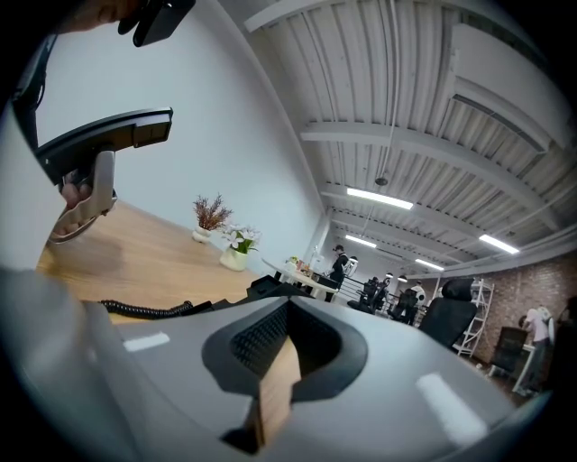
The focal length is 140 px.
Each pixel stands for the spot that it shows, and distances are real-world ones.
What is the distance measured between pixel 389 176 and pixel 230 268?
2.88 metres

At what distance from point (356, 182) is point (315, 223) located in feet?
5.13

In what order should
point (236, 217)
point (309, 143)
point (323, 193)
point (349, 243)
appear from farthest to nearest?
point (349, 243), point (323, 193), point (309, 143), point (236, 217)

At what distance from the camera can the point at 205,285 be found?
0.29m

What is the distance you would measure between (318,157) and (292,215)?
131.1 cm

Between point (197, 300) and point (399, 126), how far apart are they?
242.2 centimetres

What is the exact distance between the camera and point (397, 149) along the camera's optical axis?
5.080 feet

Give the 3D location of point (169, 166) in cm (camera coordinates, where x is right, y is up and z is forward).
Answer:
(-92.3, 48.7, 77.9)

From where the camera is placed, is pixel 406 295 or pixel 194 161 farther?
pixel 406 295

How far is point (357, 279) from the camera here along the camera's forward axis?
14.111 ft

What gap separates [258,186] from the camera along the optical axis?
1668 millimetres

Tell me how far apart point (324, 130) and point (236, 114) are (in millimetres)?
1226

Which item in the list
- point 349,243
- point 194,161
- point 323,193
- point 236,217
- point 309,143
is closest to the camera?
point 194,161

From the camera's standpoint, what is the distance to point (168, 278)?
8.64 inches

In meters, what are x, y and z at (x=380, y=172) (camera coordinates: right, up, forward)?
(1.671, 1.076, 2.176)

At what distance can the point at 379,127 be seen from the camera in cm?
135.4

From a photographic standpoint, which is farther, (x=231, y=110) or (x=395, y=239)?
(x=395, y=239)

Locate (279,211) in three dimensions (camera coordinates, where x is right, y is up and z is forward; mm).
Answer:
(-178, 305, 2215)

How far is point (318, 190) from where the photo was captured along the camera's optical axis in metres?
3.16

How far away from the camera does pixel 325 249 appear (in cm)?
462.3

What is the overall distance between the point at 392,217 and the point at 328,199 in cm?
188.1

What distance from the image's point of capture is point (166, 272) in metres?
0.23
